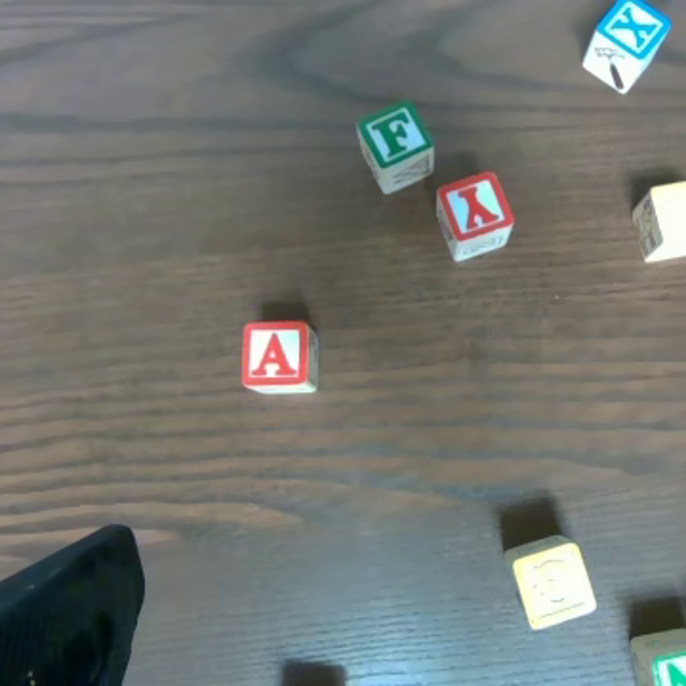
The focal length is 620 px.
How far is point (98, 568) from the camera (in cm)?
8.5
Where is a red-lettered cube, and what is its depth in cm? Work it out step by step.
Pixel: (281, 355)
Edges: (242, 358), (317, 358)
Span in pixels = 317 - 242 = 75 px
Actual span ≈ 3.4 cm
Distance = focal length * actual span / span in pixels = 620 * 3.4 / 75 = 28.1 cm
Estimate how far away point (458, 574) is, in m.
0.30
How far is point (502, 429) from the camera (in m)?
0.31
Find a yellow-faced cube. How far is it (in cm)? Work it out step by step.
Pixel: (547, 561)
Edges: (539, 542), (565, 620)
Span in pixels = sqrt((565 - 539)^2 + (620 - 542)^2) = 82 px
Actual span ≈ 3.4 cm
Distance = focal length * actual span / span in pixels = 620 * 3.4 / 82 = 25.7 cm
